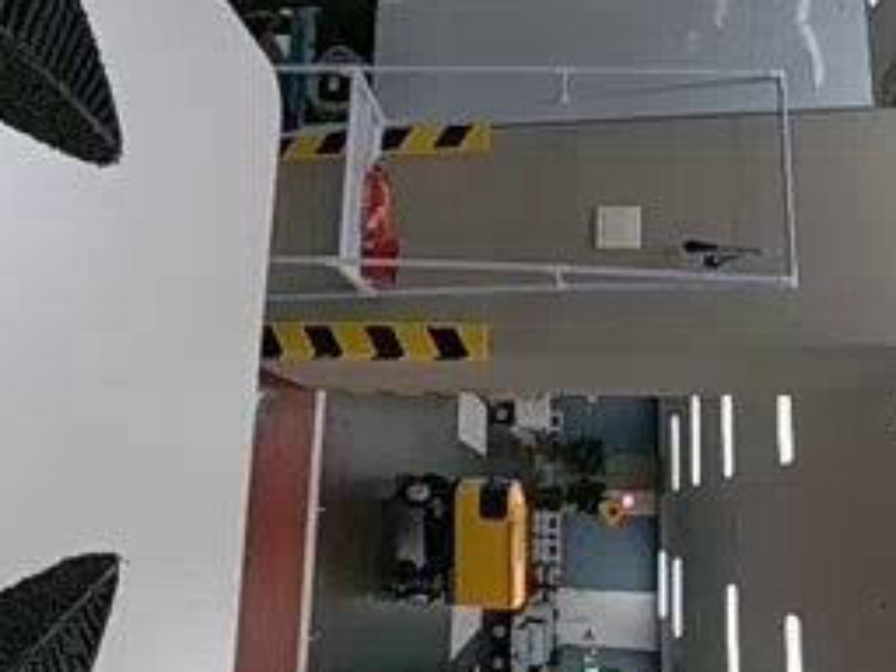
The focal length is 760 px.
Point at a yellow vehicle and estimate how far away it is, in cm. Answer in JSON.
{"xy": [463, 530], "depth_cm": 453.9}
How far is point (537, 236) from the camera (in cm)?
221.1
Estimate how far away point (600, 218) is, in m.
2.179
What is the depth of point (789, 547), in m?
6.095
